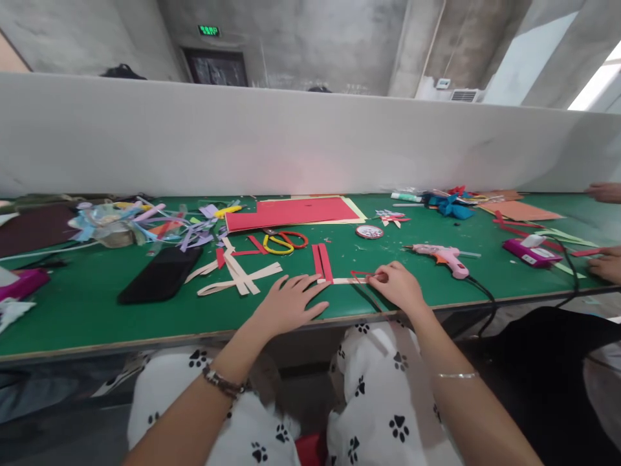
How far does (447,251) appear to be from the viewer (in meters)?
0.431

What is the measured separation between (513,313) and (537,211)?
0.786 meters

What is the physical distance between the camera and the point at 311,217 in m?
0.622

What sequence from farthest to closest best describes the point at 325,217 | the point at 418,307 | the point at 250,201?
1. the point at 250,201
2. the point at 325,217
3. the point at 418,307

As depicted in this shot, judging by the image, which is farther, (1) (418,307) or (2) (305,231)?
(2) (305,231)

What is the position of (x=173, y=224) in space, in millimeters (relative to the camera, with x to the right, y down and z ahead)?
(-352, -29, 580)

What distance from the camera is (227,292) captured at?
37.4cm

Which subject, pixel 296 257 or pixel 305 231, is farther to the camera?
pixel 305 231

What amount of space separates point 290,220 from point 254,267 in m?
0.229

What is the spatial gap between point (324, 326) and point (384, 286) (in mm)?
134

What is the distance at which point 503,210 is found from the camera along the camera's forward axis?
0.655m

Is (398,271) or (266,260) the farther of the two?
(266,260)

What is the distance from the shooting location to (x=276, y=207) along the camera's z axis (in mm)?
694

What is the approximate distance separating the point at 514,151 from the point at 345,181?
24.22 inches

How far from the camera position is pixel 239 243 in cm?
50.9

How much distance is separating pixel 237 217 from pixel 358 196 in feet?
1.474

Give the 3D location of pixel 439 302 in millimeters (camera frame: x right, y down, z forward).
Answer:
(237, 168, 351)

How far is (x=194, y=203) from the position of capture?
0.709m

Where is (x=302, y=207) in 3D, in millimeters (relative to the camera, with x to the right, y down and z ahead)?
(-23, -115, 697)

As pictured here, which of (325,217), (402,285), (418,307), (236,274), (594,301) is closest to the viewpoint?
(418,307)

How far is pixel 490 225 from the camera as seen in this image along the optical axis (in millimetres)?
572

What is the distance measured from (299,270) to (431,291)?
10.24 inches

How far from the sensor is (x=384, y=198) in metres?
0.764
